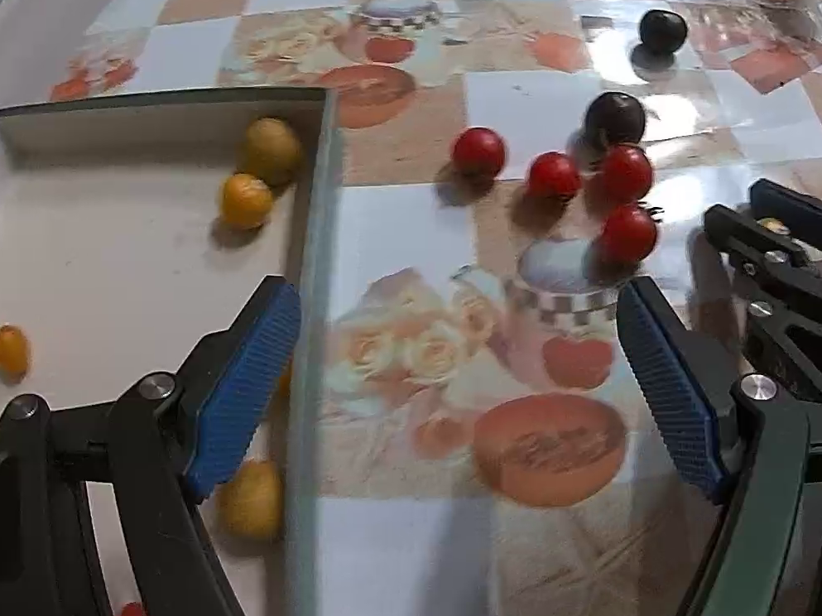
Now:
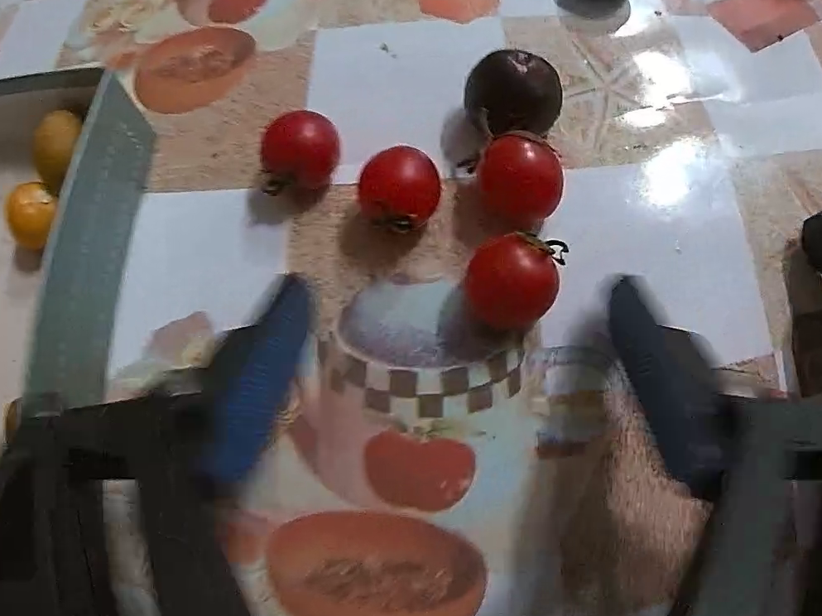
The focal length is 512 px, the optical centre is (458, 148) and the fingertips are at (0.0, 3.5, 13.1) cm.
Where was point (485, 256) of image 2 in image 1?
[615, 220]
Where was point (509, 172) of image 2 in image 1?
[624, 169]
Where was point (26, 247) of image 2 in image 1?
[229, 227]
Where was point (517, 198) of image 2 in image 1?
[629, 185]
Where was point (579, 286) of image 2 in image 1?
[664, 241]
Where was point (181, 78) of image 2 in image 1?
[353, 102]
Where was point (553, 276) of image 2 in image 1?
[655, 232]
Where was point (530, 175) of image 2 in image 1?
[637, 170]
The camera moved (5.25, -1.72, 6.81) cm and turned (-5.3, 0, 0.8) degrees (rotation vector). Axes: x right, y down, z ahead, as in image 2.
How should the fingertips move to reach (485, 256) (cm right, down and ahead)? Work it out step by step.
Same point in image 1: (615, 220)
Lens distortion: too large to triangulate
Estimated depth ≈ 11.3 cm
Right of the camera = (x - centre x) × depth / focal length = (485 - 458) × 11.3 / 512 = 0.6 cm
Down from the camera = (y - centre y) × depth / focal length = (256 - 148) × 11.3 / 512 = 2.4 cm
Offset = (right, down, depth) - fingertips = (0.6, 2.4, 11.3) - (0.0, 3.5, 13.1) = (0.6, -1.1, -1.8) cm
Between the fingers? maybe
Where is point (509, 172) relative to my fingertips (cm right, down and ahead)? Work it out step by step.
Same point in image 1: (624, 169)
Lens distortion: too large to triangulate
Estimated depth ≈ 12.3 cm
Right of the camera = (x - centre x) × depth / focal length = (509 - 458) × 12.3 / 512 = 1.2 cm
Down from the camera = (y - centre y) × depth / focal length = (172 - 148) × 12.3 / 512 = 0.6 cm
Offset = (right, down, depth) - fingertips = (1.2, 0.6, 12.3) - (0.0, 3.5, 13.1) = (1.2, -2.9, -0.8) cm
Between the fingers? no
